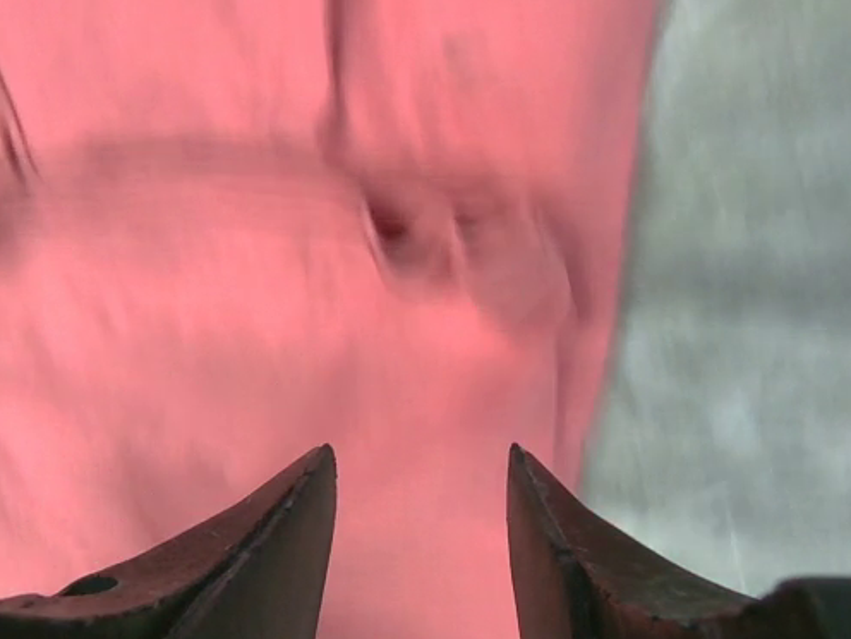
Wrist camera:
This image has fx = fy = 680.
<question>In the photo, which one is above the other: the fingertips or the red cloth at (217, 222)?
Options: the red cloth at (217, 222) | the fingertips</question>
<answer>the red cloth at (217, 222)</answer>
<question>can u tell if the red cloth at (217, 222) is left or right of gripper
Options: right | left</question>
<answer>left</answer>
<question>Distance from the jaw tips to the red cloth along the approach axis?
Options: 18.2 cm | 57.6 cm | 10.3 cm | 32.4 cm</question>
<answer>10.3 cm</answer>
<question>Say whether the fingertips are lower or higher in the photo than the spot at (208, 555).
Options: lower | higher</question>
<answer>higher</answer>
